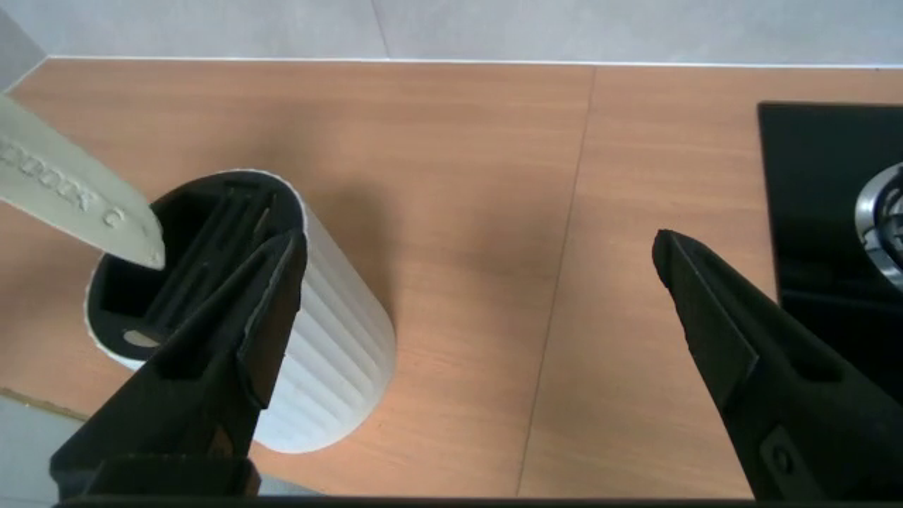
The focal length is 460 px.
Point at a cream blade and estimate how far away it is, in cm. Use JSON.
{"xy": [65, 175], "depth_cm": 22.1}
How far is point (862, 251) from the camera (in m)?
0.406
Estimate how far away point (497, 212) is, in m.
0.511
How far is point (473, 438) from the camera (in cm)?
38.1
